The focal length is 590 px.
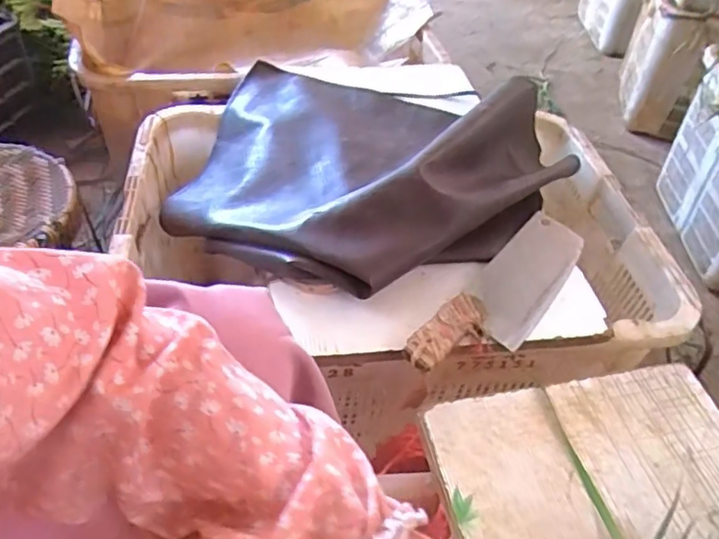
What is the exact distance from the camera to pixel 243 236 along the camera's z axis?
2.123ft

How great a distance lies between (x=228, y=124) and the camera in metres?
0.894

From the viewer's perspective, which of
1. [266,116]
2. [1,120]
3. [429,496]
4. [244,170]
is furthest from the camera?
[1,120]

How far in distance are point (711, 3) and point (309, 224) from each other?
173.8cm

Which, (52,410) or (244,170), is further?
(244,170)

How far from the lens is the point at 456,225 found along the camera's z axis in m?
0.655

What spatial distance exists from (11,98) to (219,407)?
54.16 inches

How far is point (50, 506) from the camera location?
311 mm

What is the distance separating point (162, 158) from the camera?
911mm

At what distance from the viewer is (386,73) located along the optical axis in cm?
108.4

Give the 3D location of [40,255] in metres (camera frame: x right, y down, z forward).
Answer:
(-0.165, -0.007, 0.306)

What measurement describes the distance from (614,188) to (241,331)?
0.700m

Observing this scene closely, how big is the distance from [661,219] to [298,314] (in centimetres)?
135.7

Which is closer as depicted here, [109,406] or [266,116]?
[109,406]

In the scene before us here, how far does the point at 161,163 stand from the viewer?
35.95 inches

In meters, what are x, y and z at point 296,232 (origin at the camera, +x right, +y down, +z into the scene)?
(-0.066, -0.039, 0.621)

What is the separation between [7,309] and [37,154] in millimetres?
750

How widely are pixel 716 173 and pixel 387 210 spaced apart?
3.566ft

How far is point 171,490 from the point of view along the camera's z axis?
33.2cm

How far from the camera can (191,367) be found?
329mm

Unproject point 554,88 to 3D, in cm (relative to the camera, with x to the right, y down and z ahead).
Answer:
(71.8, -66.9, 217.7)

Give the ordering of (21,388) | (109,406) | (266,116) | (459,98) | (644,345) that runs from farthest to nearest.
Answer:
(459,98) → (266,116) → (644,345) → (109,406) → (21,388)

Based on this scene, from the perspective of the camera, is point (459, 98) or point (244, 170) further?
point (459, 98)
